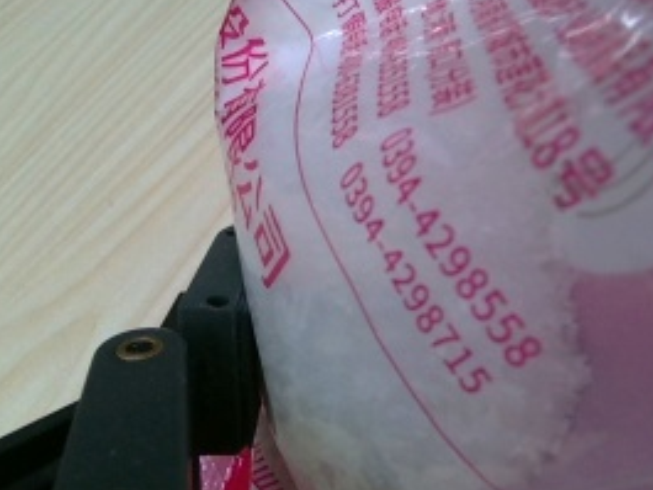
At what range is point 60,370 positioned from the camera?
16.1 centimetres

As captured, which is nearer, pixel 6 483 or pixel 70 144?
pixel 6 483

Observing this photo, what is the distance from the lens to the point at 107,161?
0.20 metres

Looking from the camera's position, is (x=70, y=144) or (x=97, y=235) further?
(x=70, y=144)

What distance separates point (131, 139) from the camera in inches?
8.11

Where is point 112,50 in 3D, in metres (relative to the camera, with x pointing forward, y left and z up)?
(0.240, 0.094, 0.086)

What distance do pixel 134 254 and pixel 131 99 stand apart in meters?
0.08

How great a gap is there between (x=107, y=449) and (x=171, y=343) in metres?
0.02

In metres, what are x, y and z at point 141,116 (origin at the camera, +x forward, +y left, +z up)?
(0.211, 0.072, 0.050)

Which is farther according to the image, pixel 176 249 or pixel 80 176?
pixel 80 176

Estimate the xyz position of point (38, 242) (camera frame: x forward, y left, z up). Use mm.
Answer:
(190, 102, 1)

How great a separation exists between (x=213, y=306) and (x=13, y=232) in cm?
15.4

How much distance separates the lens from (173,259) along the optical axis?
172 millimetres

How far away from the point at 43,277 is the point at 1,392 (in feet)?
0.13

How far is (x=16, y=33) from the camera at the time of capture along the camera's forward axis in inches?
10.53

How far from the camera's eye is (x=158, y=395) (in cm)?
6.1

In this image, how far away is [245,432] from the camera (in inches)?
3.02

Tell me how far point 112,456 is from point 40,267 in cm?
15.4

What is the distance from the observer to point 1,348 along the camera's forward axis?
0.17m

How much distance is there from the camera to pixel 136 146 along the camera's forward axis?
0.20 m

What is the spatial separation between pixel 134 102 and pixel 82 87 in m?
0.03

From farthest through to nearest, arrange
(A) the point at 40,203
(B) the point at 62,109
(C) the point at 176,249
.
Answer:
(B) the point at 62,109 → (A) the point at 40,203 → (C) the point at 176,249

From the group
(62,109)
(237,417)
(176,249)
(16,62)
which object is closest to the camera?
(237,417)
